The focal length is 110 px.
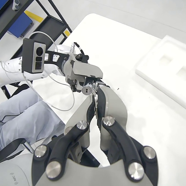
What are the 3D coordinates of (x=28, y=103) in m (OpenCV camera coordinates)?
(-0.454, 0.073, 0.769)

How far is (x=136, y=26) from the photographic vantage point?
131.2 cm

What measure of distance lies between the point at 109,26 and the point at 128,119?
20.91 inches

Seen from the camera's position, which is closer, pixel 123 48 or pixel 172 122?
pixel 172 122

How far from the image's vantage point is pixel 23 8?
0.77 metres

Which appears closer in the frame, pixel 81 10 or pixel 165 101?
pixel 165 101

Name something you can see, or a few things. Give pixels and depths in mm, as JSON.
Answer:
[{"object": "keyhole", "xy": [86, 90], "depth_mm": 194}]

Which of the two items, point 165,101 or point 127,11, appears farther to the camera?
point 127,11

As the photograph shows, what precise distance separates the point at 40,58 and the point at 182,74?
0.49 m

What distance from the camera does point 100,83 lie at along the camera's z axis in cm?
20.7

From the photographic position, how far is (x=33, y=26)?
2.04 meters

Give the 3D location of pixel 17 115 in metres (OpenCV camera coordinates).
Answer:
(-0.536, 0.157, 0.768)

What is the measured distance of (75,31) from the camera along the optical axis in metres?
0.70

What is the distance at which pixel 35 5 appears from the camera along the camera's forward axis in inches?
90.24

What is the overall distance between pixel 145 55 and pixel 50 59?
1.395 feet

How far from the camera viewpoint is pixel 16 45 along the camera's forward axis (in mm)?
2011

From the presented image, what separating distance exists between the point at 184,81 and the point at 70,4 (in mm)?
2319

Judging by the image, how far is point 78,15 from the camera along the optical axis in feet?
5.82
